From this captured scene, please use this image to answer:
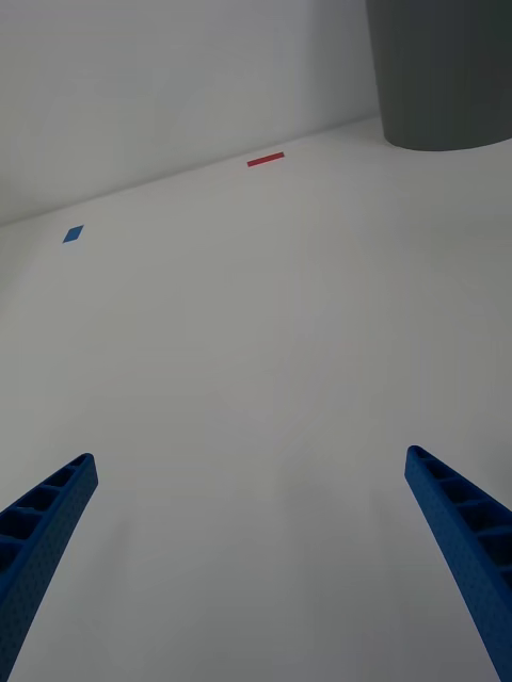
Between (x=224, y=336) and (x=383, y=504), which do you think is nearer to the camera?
(x=383, y=504)

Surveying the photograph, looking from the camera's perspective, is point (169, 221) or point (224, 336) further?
point (169, 221)

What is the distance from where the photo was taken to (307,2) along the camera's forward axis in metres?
0.45

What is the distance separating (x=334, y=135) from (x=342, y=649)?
52.7 centimetres

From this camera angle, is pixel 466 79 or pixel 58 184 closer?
pixel 466 79

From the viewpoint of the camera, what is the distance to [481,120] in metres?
0.38

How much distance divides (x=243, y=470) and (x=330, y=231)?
22.4cm

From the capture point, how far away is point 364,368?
0.22m

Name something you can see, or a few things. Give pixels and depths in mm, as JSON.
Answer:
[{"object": "gray bin", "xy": [443, 70], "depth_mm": 360}]

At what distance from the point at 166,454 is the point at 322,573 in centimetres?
9.5

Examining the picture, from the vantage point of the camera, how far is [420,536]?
0.15 metres

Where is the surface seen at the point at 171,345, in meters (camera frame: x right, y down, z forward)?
(-0.056, 0.002, 0.280)

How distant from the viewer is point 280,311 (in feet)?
0.91

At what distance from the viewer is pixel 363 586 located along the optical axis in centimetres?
13.7

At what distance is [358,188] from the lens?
1.272 ft

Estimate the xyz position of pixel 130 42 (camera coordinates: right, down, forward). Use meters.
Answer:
(-0.136, -0.330, 0.454)

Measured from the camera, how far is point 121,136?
1.701 feet

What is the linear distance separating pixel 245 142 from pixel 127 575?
513 mm
